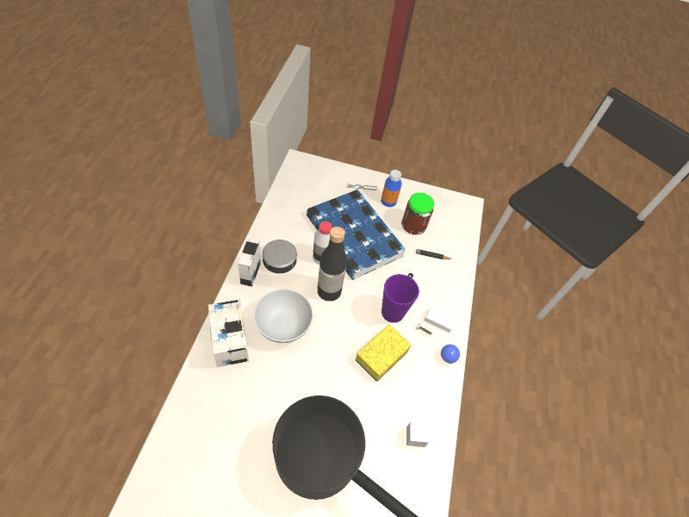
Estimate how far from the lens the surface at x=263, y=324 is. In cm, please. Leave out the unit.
107.5
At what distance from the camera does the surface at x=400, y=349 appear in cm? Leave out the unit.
104.8
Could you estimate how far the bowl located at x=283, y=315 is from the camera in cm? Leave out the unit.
110.6
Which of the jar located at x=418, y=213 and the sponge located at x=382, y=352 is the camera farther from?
jar
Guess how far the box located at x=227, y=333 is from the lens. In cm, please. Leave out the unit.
99.3
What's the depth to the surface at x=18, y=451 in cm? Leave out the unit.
167.4
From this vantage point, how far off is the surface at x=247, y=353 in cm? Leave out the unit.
100.5
